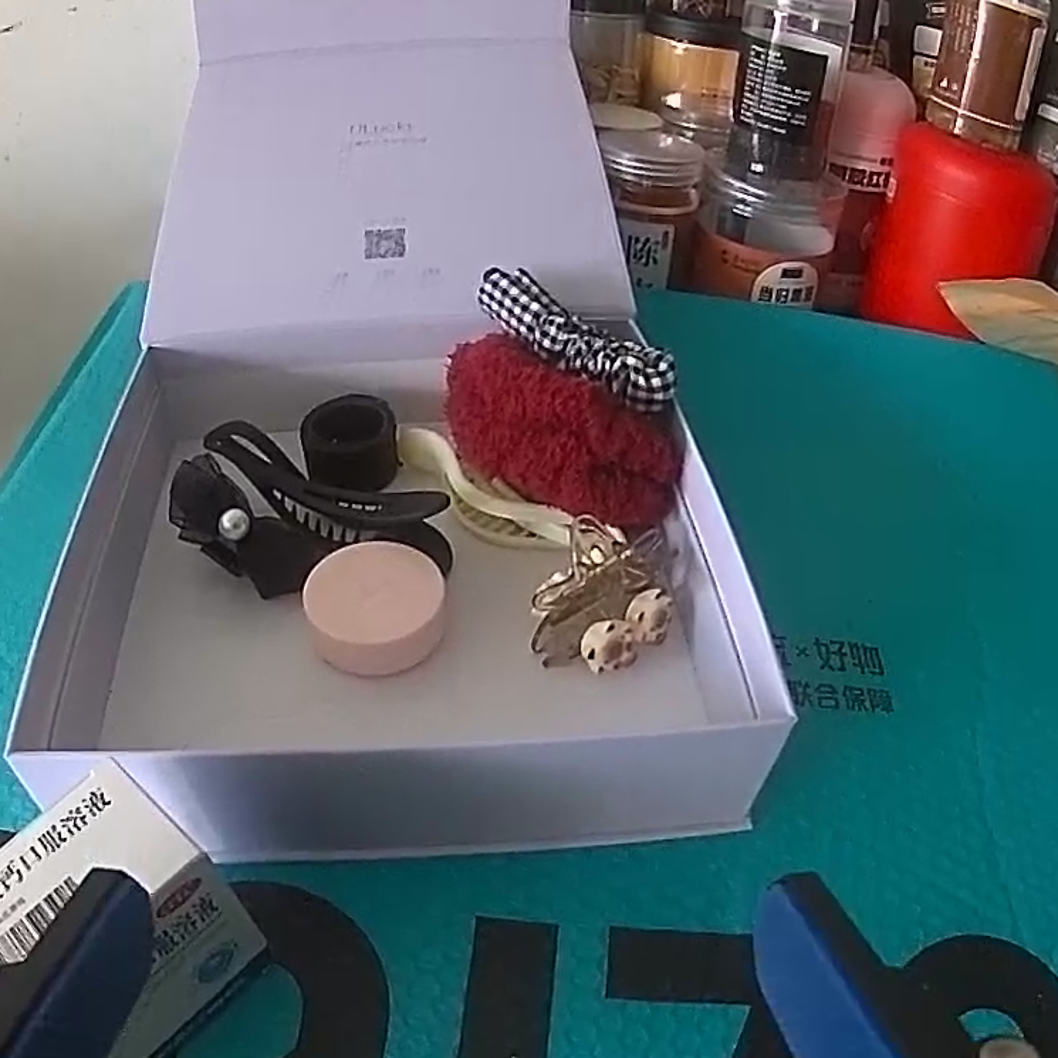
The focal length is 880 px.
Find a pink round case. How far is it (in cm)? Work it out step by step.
Position in the image: (374, 609)
Edges: (303, 609), (446, 609)
Span in pixels = 446 − 303 = 143 px
Physical span ≈ 5.1 cm
Distance = focal length × physical span ÷ span in pixels = 880 × 5.1 ÷ 143 = 31.4 cm
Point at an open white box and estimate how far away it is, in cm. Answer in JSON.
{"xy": [399, 808], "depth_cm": 24.9}
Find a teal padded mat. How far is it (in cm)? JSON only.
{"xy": [967, 595], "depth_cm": 34.4}
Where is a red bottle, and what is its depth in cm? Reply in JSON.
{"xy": [960, 226], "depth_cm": 38.8}
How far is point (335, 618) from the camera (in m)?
0.303
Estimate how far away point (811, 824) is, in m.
0.275
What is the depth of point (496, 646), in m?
0.324
